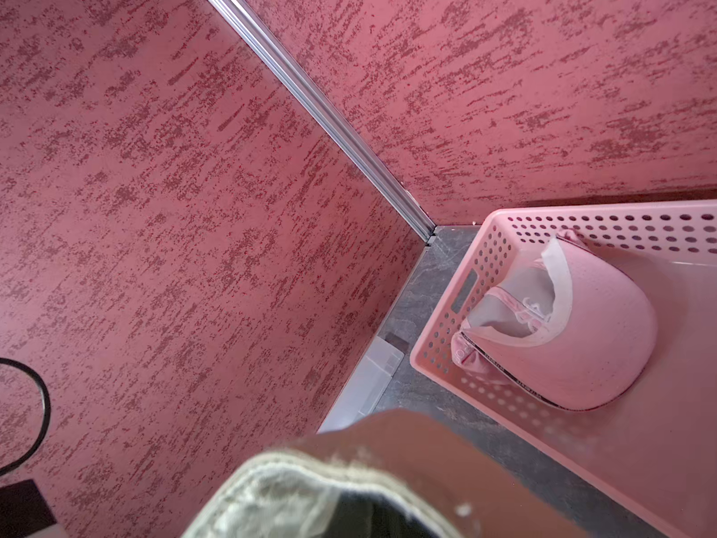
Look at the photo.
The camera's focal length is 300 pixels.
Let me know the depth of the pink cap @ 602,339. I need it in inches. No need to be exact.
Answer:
around 12 inches
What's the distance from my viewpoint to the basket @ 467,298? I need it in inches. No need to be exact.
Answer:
around 17 inches
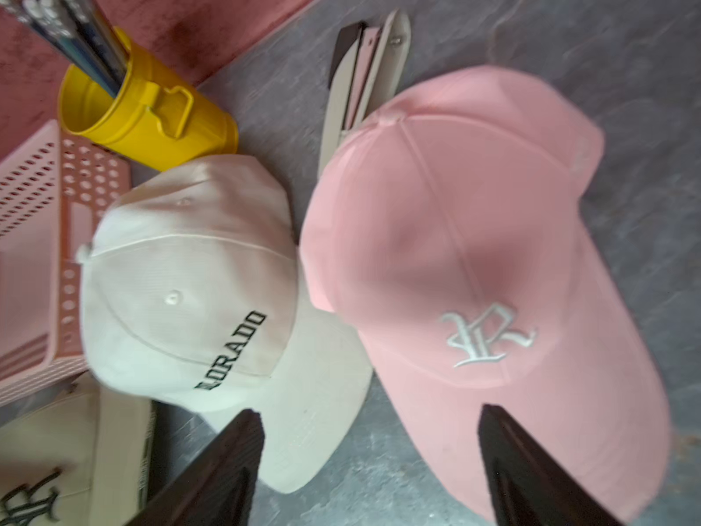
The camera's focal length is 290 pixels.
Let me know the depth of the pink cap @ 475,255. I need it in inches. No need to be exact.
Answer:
around 5 inches
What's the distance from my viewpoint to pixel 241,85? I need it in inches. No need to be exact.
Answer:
around 14 inches
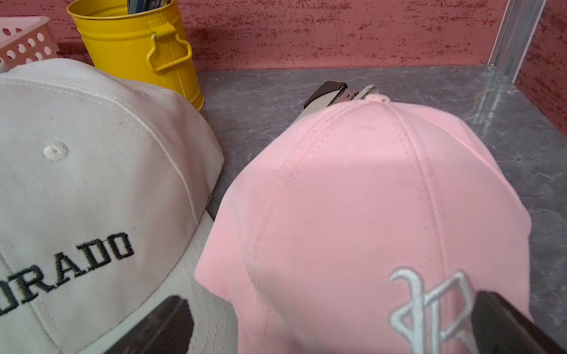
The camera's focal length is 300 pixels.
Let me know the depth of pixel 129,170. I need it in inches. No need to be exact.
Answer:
around 7 inches
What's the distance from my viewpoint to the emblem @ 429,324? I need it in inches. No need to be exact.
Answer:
around 4 inches
